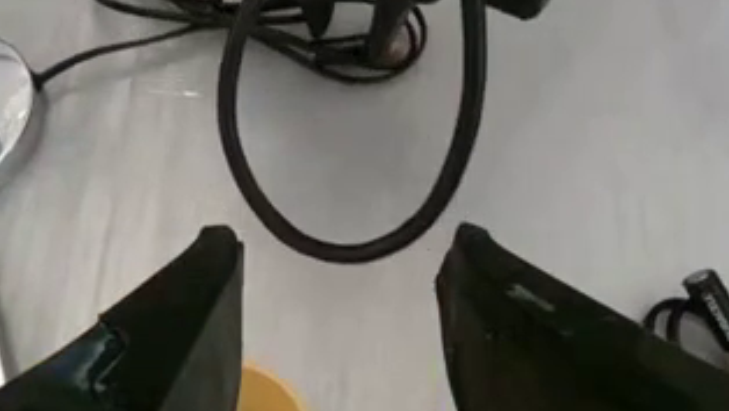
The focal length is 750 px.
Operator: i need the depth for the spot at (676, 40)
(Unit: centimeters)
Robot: 43.0
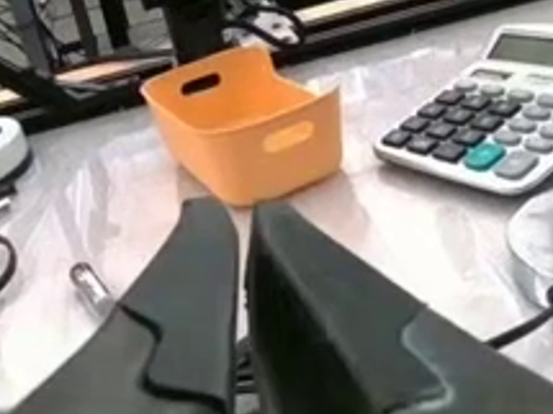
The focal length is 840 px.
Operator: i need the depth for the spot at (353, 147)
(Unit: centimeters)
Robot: 59.2
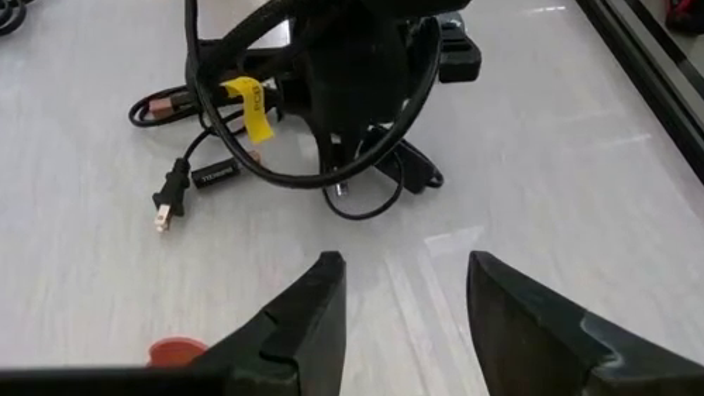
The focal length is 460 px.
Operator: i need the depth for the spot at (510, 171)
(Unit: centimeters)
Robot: 37.4
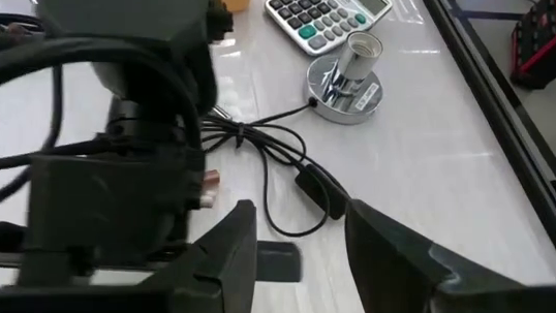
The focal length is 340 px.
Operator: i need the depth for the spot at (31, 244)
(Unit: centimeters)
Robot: 12.2
